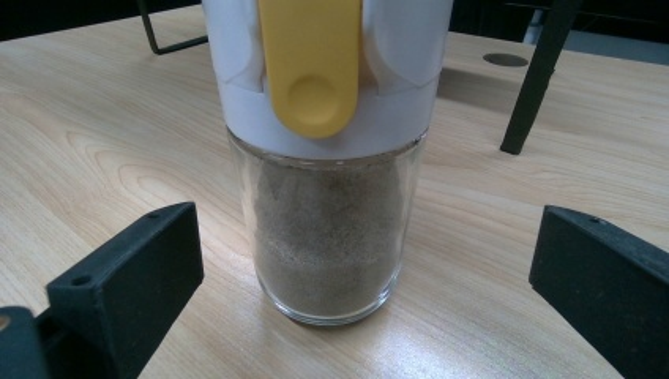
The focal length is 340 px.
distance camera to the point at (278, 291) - 129 mm
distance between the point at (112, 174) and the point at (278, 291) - 155 mm
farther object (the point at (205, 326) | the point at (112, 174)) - the point at (112, 174)
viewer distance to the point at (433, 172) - 224 mm
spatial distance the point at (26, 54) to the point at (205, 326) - 455 mm
